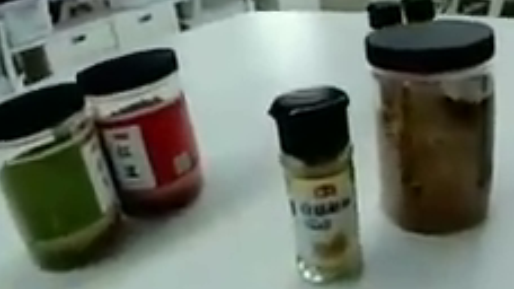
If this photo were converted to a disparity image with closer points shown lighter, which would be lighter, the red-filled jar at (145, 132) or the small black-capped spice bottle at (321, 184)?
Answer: the small black-capped spice bottle
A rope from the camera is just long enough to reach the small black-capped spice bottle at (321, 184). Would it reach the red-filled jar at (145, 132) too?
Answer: no
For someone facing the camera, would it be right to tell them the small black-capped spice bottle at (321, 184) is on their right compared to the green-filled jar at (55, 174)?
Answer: no
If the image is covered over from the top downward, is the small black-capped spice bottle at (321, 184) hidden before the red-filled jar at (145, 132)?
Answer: no
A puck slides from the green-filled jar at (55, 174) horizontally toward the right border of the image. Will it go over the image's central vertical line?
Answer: yes
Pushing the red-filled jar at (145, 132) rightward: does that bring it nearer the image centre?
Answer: yes
